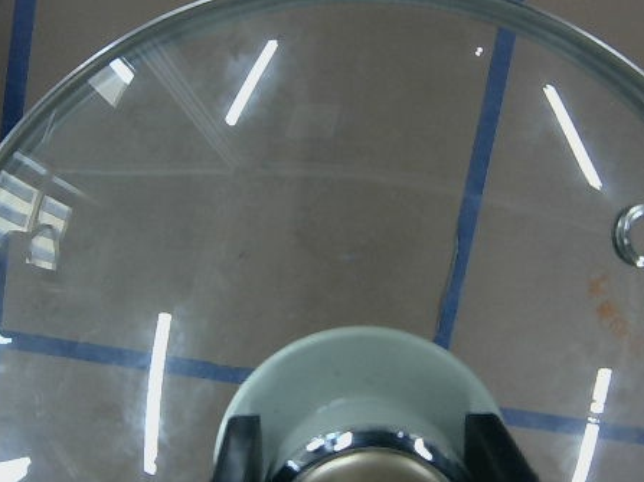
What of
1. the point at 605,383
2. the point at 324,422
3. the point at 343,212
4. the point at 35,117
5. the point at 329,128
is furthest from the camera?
the point at 605,383

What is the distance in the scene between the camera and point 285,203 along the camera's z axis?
31.8 centimetres

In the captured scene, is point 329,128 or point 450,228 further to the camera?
point 450,228

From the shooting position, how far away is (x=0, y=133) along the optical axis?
32.8cm

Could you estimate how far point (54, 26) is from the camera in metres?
0.318

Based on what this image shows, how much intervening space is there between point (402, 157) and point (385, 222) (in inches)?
1.39

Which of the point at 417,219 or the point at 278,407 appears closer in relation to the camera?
the point at 278,407

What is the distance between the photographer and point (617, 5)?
1.089ft

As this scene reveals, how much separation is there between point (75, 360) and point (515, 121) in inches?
9.08

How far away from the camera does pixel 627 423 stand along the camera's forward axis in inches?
14.09

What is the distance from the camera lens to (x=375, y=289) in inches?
13.64

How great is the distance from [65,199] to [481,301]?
231 millimetres

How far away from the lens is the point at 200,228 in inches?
11.82

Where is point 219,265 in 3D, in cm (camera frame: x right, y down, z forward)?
(-4.9, 1.2, 31.7)

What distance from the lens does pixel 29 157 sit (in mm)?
194

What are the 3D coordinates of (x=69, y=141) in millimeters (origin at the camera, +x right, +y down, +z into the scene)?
(-77, -30, 202)

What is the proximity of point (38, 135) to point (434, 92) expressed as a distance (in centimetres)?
18.2

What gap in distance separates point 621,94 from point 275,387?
0.431 ft

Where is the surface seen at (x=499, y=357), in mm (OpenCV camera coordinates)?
(98, 64, 373)

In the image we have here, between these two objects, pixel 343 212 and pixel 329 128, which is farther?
pixel 343 212

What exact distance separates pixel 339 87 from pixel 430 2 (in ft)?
0.335

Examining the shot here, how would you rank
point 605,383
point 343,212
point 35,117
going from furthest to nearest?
point 605,383
point 343,212
point 35,117

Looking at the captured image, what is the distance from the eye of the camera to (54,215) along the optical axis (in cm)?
22.1
